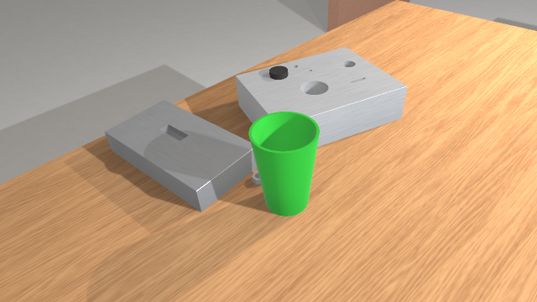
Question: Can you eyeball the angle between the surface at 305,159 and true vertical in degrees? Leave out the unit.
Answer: 6

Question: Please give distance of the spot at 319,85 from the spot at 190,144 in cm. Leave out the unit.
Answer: 22.1

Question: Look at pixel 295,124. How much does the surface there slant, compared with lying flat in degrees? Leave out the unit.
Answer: 84

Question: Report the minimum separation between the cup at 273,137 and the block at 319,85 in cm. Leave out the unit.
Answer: 4.6

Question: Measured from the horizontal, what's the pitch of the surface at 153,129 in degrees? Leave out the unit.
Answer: 0

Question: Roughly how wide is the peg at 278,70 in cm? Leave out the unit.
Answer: 3.0

